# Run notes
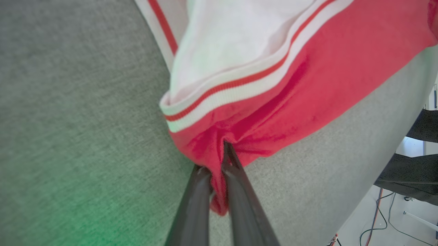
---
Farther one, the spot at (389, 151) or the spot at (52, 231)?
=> the spot at (389, 151)
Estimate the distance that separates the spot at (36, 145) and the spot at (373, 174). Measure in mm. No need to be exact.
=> roughly 381 mm
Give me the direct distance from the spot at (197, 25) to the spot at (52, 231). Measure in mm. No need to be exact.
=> roughly 132 mm
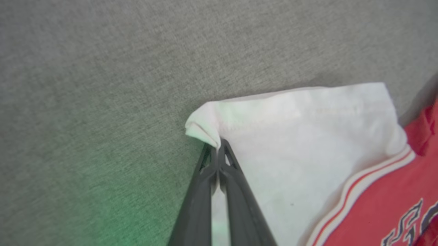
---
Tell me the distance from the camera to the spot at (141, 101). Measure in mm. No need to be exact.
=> roughly 106 mm
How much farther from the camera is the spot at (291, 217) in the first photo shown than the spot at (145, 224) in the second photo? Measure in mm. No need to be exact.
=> 59 mm
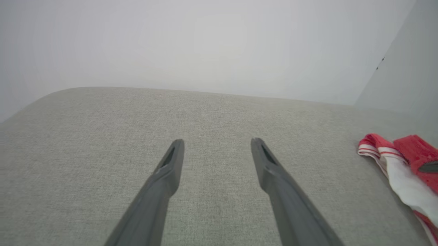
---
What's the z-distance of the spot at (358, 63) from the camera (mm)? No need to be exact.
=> roughly 619 mm
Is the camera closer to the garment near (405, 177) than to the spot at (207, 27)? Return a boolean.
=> true
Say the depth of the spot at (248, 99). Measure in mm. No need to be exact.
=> roughly 405 mm
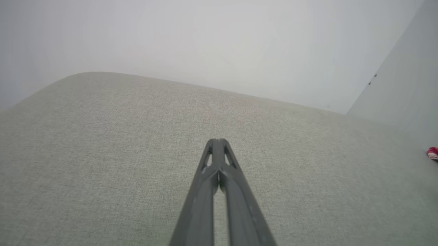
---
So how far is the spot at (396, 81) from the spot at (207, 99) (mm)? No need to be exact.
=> roughly 769 mm
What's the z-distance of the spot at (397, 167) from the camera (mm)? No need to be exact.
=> roughly 323 mm
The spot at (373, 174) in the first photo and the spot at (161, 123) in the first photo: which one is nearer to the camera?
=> the spot at (161, 123) in the first photo
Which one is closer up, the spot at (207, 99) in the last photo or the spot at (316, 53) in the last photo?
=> the spot at (207, 99) in the last photo
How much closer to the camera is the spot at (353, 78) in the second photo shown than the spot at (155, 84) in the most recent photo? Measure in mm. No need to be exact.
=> 276 mm
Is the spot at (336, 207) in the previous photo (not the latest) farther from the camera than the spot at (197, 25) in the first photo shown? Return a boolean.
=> true
